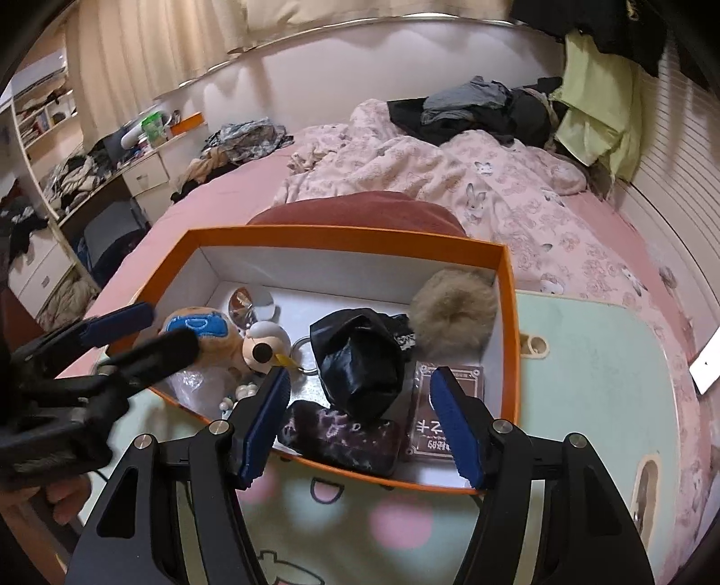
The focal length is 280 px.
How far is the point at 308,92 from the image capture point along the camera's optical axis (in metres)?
1.007

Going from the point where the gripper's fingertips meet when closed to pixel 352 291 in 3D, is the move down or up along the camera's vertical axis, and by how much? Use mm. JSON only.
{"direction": "up", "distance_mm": 45}

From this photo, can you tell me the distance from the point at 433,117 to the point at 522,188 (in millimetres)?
450

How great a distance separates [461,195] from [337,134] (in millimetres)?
626

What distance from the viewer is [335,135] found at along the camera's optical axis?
850 mm

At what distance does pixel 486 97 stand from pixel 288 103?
0.902 metres

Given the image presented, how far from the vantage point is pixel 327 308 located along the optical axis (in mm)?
208

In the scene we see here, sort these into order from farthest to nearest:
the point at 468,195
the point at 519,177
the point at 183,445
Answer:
the point at 519,177 → the point at 468,195 → the point at 183,445

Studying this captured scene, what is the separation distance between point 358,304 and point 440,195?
360 millimetres

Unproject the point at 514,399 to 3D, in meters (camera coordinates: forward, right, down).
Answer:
(0.090, 0.060, 0.037)

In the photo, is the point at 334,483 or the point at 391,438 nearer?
the point at 391,438

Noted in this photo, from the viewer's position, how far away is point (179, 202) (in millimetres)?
1023

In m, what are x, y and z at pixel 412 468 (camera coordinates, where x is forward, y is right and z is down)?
(0.134, 0.030, 0.092)

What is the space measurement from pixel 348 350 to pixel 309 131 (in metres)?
1.136

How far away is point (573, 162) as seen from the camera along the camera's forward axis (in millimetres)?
634

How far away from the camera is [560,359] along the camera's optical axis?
0.156m

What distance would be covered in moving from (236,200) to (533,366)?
3.172 feet

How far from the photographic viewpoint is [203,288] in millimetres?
225

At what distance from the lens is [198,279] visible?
0.713 ft

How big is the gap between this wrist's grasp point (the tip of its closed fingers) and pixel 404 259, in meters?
0.078

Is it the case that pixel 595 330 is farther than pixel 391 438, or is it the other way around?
pixel 595 330

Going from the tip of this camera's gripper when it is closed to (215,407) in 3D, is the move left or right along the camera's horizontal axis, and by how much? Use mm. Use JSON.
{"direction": "left", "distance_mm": 88}

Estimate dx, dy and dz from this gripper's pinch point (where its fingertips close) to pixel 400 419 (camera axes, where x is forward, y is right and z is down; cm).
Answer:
(0.8, 2.1, 2.4)

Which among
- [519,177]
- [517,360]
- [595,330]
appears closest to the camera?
[517,360]

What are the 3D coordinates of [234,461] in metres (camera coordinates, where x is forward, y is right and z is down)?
(0.062, -0.034, 0.043)

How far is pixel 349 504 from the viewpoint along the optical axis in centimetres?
12.5
